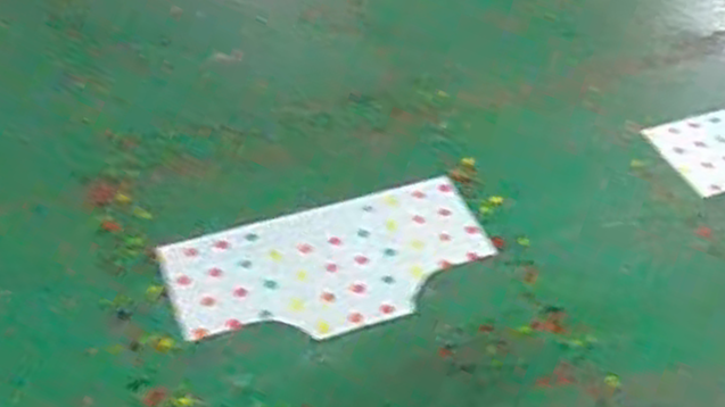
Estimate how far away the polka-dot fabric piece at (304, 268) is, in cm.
77.4
